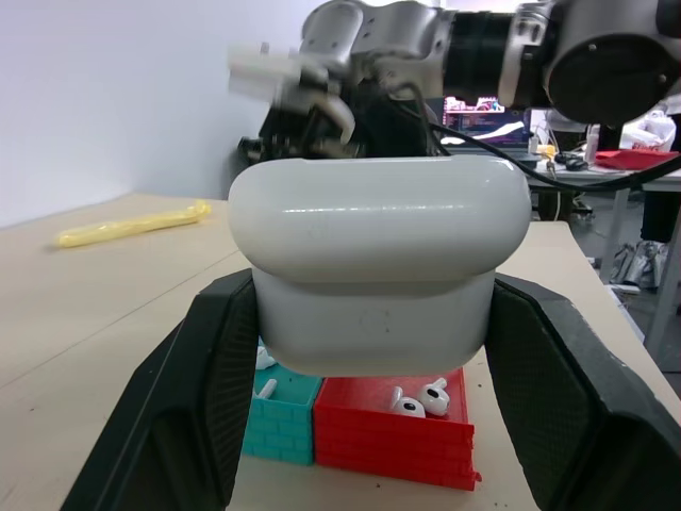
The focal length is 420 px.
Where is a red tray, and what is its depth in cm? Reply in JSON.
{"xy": [360, 437], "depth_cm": 20.8}
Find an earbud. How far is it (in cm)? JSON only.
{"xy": [433, 398], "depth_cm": 23.0}
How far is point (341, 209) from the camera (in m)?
0.07
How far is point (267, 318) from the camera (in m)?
0.09
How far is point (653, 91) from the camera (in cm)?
24.3
